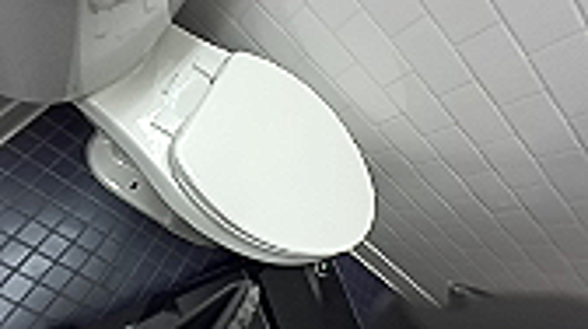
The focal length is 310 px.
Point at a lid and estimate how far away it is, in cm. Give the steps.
Pixel: (267, 159)
Opposite edges: (199, 109), (366, 225)
Size in the image = √((366 − 199)² + (225 − 109)²) = 203 px
Physical size ≈ 41.2 cm
Depth = focal length × physical size / size in the image = 310 × 41.2 / 203 = 62.9 cm
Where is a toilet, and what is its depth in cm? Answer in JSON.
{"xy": [222, 148], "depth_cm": 52.8}
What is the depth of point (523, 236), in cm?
83.2
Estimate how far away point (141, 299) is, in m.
0.80
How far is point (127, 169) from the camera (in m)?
0.84
